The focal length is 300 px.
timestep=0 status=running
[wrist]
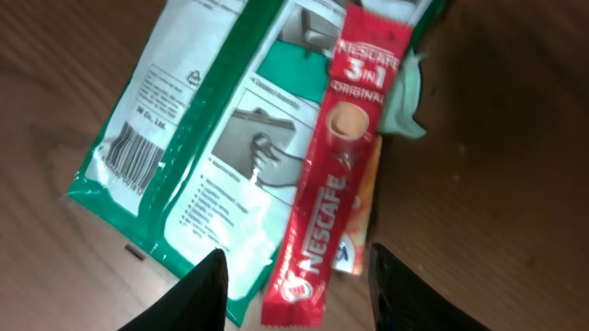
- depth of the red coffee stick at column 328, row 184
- 14.0 centimetres
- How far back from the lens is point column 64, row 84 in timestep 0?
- 19.8 centimetres
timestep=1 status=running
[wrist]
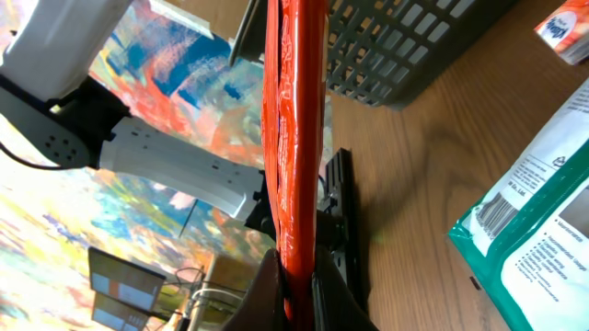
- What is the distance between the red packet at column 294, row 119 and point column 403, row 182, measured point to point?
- 37.0 centimetres
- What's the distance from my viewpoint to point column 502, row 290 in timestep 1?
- 21.1 centimetres
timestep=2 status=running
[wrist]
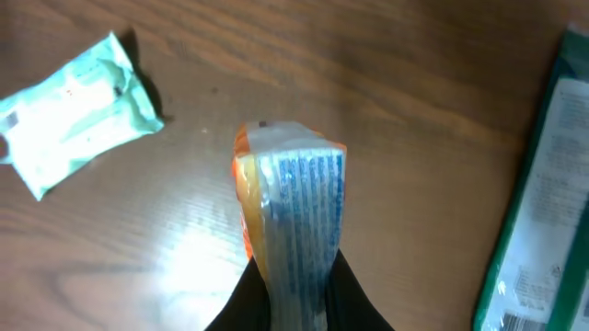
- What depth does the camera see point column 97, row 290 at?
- 26.4 centimetres
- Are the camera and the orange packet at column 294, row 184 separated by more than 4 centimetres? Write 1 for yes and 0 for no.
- 1
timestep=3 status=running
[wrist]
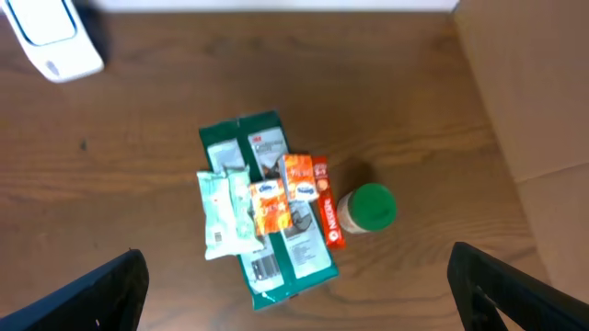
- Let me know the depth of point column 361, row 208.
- 42.4 centimetres
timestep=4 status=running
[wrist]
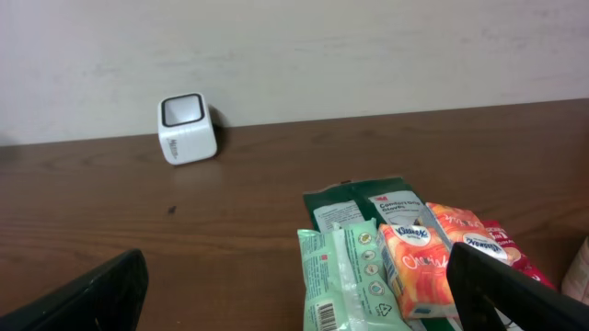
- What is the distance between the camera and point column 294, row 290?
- 28.1 centimetres
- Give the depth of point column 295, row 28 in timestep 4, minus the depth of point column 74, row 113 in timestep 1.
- 20.1 centimetres
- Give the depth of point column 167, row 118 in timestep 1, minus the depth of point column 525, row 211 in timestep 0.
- 89.3 centimetres
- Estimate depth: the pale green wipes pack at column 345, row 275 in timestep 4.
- 25.5 centimetres
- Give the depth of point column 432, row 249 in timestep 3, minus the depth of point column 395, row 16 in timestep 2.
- 26.5 centimetres
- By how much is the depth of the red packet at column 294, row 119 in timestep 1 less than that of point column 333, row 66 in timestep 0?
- 6.9 centimetres
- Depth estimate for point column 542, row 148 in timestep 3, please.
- 50.9 centimetres
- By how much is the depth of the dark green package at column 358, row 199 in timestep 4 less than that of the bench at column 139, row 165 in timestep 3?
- 10.6 centimetres
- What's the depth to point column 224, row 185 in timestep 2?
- 25.4 centimetres
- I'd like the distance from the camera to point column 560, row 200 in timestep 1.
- 19.2 centimetres
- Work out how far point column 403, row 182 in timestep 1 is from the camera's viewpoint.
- 40.6 centimetres
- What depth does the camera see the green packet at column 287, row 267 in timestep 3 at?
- 44.9 centimetres
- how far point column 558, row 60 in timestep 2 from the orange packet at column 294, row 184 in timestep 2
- 29.2 centimetres
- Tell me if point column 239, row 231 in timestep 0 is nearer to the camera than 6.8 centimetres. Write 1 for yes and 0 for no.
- 0
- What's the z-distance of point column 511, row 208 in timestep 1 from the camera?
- 22.4 centimetres
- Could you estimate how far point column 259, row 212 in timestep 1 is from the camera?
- 38.5 centimetres
